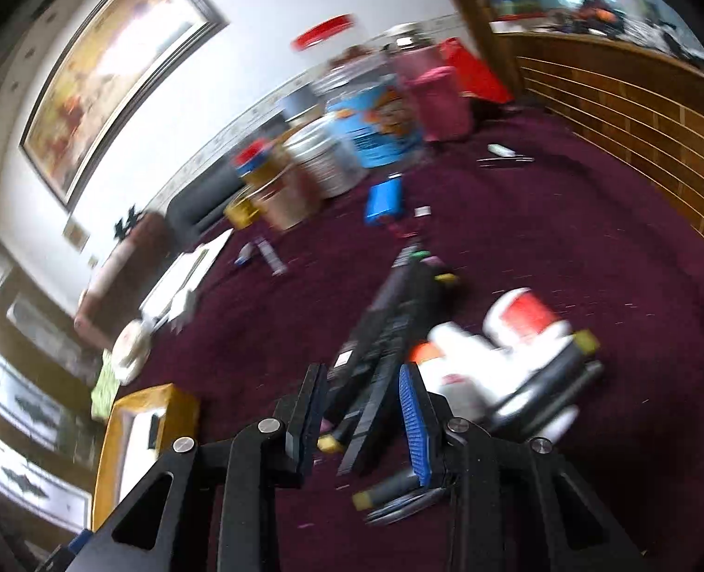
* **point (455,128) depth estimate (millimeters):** 334
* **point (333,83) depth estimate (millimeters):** 280
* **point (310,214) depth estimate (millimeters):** 401
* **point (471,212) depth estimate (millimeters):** 251
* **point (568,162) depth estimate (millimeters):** 212
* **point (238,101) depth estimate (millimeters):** 1277
